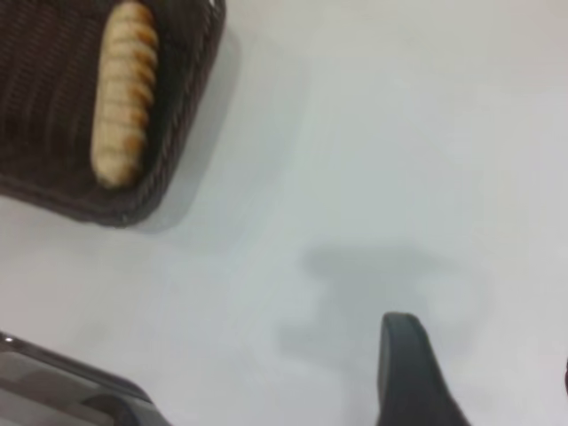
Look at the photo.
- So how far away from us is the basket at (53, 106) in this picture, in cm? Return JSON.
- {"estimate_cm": 47.1}
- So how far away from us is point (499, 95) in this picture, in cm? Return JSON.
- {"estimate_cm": 47.5}
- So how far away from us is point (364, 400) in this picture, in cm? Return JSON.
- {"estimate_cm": 45.7}
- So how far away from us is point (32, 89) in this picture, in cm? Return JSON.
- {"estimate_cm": 47.3}
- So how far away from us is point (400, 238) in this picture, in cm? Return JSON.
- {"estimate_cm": 46.7}
